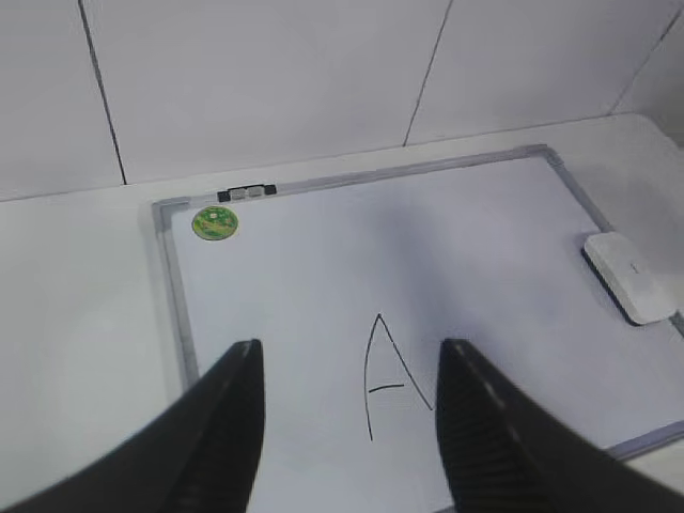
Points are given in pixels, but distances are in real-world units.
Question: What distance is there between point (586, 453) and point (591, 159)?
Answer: 83.1 cm

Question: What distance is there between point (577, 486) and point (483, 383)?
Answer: 3.0 cm

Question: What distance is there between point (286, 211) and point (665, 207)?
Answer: 55.1 cm

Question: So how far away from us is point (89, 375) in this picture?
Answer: 51.9 cm

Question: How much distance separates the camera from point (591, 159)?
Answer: 81.3 cm

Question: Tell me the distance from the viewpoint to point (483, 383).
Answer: 9.5 cm

